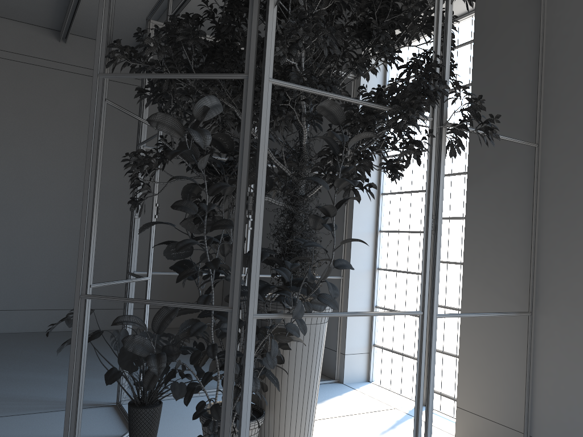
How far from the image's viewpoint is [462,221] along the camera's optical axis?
4.67 meters

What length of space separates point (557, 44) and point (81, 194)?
6.39 metres

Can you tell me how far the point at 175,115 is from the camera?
2.85 m

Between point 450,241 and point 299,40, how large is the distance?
2.86m

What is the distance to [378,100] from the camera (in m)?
3.73

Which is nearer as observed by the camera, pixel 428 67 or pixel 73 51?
pixel 428 67

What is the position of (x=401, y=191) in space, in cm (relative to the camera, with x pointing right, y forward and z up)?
(118, 541, 29)

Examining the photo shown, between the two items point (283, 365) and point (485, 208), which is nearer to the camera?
point (283, 365)

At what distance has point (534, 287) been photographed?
11.1ft

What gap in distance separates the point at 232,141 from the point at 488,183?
1.93 meters

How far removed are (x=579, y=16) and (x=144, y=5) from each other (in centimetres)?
498

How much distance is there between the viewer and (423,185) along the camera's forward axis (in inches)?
202

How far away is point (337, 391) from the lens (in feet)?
16.9

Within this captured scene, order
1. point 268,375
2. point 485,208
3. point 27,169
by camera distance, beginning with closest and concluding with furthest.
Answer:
point 268,375, point 485,208, point 27,169

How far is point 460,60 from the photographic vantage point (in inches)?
191

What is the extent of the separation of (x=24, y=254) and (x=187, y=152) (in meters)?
5.83

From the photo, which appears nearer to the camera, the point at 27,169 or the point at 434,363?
the point at 434,363

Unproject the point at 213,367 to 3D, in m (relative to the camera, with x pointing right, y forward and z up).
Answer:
(-0.47, 3.08, -0.91)

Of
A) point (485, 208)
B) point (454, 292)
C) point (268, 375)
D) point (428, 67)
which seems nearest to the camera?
point (428, 67)

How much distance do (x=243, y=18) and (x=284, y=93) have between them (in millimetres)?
687

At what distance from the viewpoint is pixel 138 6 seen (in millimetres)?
6345

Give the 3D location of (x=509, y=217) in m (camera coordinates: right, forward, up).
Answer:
(1.55, 3.59, 0.01)

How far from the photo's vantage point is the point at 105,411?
13.7 ft
